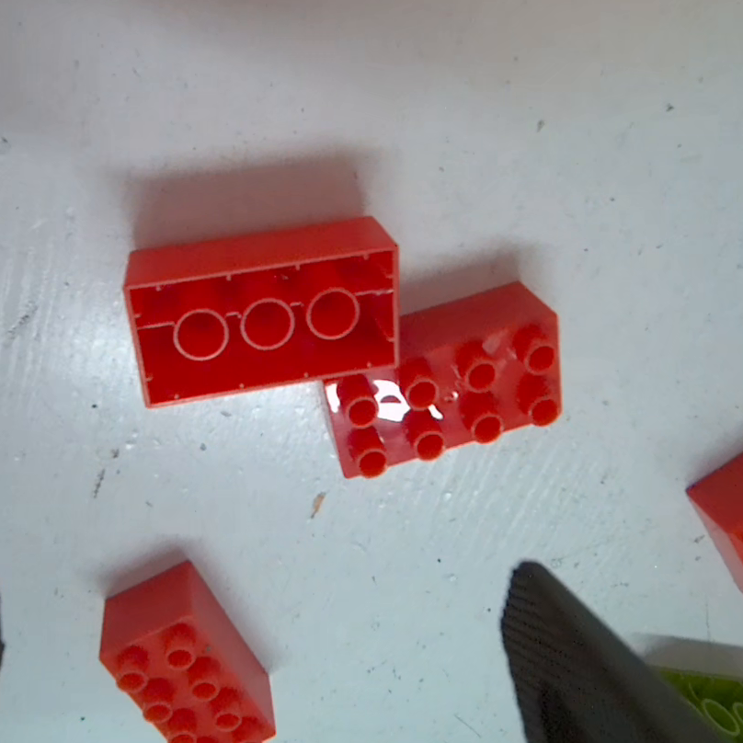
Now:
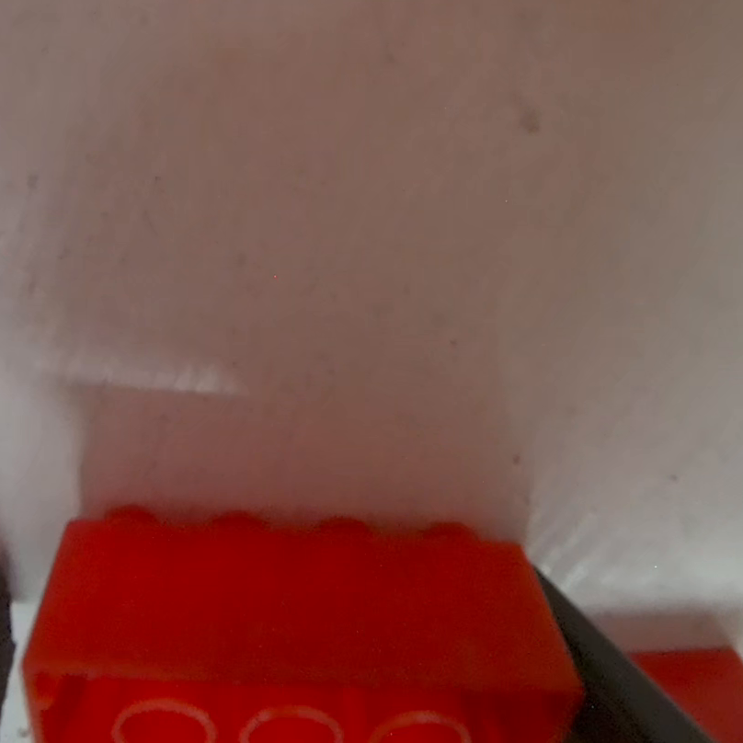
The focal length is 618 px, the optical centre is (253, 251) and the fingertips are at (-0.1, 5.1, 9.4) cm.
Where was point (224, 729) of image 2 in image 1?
[232, 324]
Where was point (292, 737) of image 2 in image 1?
[266, 322]
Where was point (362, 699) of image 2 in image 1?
[297, 286]
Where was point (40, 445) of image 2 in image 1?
[99, 223]
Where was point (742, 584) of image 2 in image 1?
[505, 233]
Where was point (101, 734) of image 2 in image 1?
[168, 338]
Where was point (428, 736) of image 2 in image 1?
[336, 306]
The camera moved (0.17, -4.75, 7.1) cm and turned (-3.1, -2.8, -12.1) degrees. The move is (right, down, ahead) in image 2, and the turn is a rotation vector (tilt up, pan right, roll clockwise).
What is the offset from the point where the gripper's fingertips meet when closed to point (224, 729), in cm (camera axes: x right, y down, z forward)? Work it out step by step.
Same point in image 1: (232, 324)
Lens distortion: small
Corrected for the turn = (232, 324) rotated by (3.1, 2.8, 12.1) degrees = (251, 288)
Parallax in y = 288 - 729 = -441 px
Pixels from centre = 288 - 251 = 37 px
Depth = (focal length * move down - pixels from centre * move ahead) / parallax = (618 * (-4.75) - 37 * 7.1) / (-441) = (-2935.5 - 262.7) / (-441) = -3198.2 / (-441) = 7.3 cm
Right of the camera: about -0.3 cm
Down from the camera: about 5.3 cm
Offset = (right, down, depth) - fingertips = (-0.3, 5.3, 7.3) - (-0.1, 5.1, 9.4) = (-0.2, 0.2, -2.1) cm
Would closing now pinch that exact spot? yes
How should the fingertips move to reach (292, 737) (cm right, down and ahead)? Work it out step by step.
Same point in image 1: (266, 322)
Lens distortion: small
Corrected for the turn = (266, 322) rotated by (3.1, 2.8, 12.1) degrees = (284, 293)
Parallax in y = 293 - 737 = -444 px
Pixels from centre = 293 - 251 = 42 px
Depth = (focal length * move down - pixels from centre * move ahead) / parallax = (618 * (-4.75) - 42 * 7.1) / (-444) = (-2935.5 - 298.2) / (-444) = -3233.7 / (-444) = 7.3 cm
Right of the camera: about 0.5 cm
Down from the camera: about 5.4 cm
Offset = (right, down, depth) - fingertips = (0.5, 5.4, 7.3) - (-0.1, 5.1, 9.4) = (0.6, 0.3, -2.1) cm
Would closing now pinch that exact spot? yes
